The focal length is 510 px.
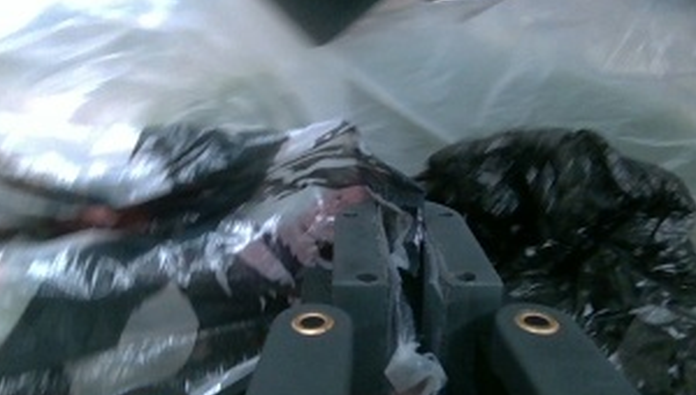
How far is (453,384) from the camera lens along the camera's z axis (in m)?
0.076

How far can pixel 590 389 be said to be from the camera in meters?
0.054

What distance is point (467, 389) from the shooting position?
76 mm

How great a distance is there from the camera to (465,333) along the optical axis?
0.246ft

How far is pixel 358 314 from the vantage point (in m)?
0.074

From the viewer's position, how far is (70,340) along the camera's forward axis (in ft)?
0.328

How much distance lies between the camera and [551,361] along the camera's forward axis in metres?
0.059

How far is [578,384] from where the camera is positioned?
0.055 m

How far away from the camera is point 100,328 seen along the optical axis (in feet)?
0.329
